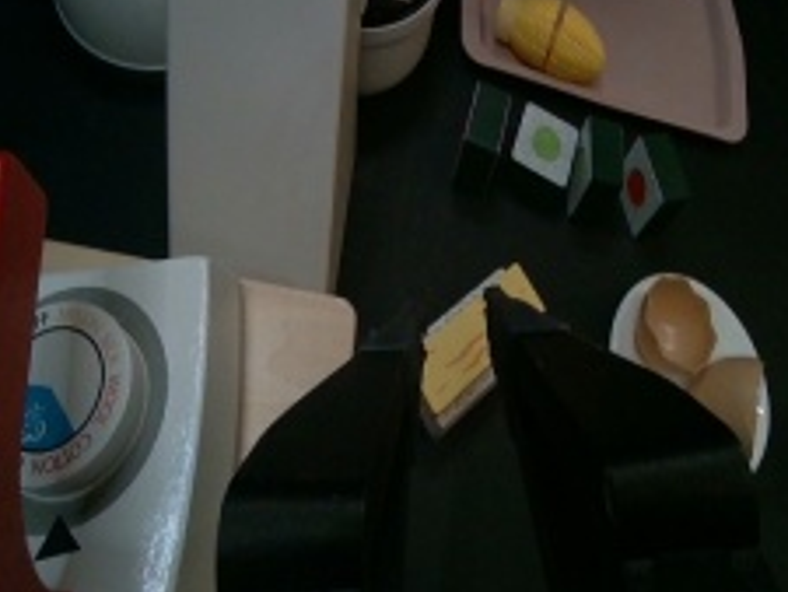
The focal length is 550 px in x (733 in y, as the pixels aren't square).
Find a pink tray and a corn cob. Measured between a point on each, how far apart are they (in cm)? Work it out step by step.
Pink tray: pixel (663, 19), depth: about 42.5 cm
Corn cob: pixel (544, 29), depth: about 34.8 cm
Gap in the image plane: about 11.0 cm
Depth gap = 42.5 - 34.8 = 7.7 cm
Straight-line distance = sqrt(gap in the image plane^2 + depth gap^2) = sqrt(11.0^2 + 7.7^2) = 13.4 cm
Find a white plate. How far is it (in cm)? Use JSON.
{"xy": [733, 338], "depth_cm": 32.6}
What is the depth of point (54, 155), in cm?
29.8
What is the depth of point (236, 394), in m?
0.15
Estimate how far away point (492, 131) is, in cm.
30.1
